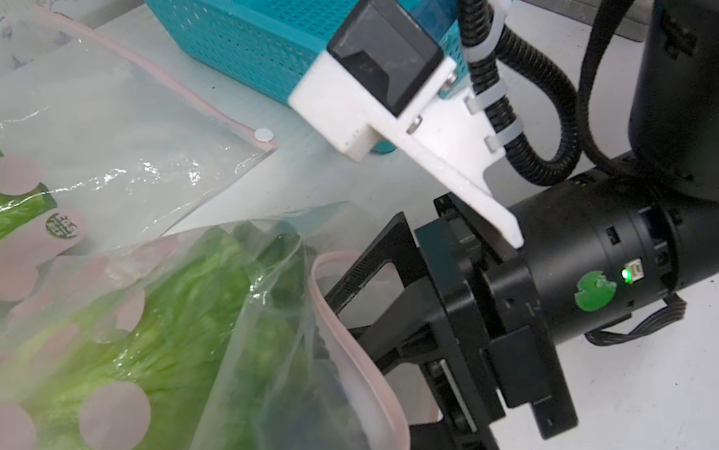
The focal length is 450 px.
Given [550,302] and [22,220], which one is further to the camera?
[22,220]

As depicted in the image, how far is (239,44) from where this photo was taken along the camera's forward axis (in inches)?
15.98

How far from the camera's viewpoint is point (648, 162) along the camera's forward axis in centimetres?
13.8

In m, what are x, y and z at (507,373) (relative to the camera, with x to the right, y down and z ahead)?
(0.046, 0.043, 0.131)

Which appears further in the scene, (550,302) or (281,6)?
(281,6)

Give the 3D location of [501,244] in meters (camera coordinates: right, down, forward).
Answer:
(0.047, 0.006, 0.143)

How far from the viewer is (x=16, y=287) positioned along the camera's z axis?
28.5 cm

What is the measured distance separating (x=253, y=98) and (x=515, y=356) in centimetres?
39.4

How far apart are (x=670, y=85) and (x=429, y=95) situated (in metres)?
0.066

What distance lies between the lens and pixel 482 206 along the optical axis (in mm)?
138

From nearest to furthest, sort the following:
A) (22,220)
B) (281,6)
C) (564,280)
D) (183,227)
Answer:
(564,280) → (22,220) → (183,227) → (281,6)

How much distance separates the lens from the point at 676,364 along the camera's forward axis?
10.14 inches

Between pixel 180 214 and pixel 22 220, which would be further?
pixel 180 214

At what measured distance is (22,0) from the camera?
54.2cm

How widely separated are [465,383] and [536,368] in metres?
0.023

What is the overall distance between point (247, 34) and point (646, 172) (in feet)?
1.058

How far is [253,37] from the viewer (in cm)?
37.1

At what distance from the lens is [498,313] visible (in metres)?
0.130

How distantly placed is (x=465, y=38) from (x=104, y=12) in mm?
608

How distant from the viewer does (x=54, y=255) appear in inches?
11.88

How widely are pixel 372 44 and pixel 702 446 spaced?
0.892 feet

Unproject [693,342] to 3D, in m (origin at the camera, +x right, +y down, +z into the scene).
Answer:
(0.216, 0.071, 0.264)

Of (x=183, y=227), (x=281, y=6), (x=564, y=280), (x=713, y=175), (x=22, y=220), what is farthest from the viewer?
(x=281, y=6)
